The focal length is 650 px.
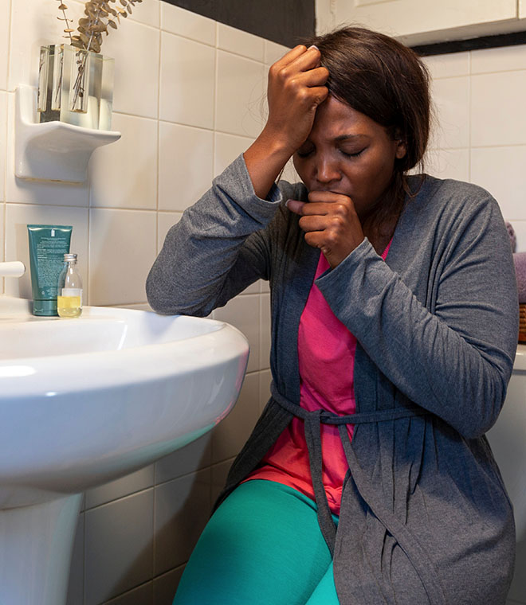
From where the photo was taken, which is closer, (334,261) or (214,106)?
(334,261)

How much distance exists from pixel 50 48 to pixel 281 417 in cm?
69

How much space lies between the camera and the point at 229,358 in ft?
2.16

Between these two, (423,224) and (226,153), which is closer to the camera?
(423,224)

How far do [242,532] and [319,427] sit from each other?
0.20 metres

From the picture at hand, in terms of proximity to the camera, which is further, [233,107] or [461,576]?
[233,107]

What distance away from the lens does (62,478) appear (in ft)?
1.82

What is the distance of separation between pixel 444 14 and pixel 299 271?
87 cm

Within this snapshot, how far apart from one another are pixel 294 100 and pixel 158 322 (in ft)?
1.24

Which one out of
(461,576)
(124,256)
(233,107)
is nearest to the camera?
(461,576)

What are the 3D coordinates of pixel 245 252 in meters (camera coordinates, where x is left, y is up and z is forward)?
(0.03, 0.09, 1.13)

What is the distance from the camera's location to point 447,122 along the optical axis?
5.37 feet

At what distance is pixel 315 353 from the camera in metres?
1.03

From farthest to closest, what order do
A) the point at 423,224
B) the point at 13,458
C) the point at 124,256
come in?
1. the point at 124,256
2. the point at 423,224
3. the point at 13,458

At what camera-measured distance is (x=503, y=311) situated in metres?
0.90

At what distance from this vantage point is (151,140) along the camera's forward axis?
4.17ft

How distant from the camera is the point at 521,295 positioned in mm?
1329

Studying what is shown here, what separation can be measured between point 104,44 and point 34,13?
0.14m

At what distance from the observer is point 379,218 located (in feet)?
3.46

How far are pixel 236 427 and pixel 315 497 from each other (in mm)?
600

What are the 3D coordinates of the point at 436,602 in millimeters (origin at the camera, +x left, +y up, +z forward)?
(-205, -355, 769)

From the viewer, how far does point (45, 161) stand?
1071 millimetres

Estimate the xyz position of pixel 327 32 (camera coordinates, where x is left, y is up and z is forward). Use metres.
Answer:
(-0.17, 0.72, 1.72)
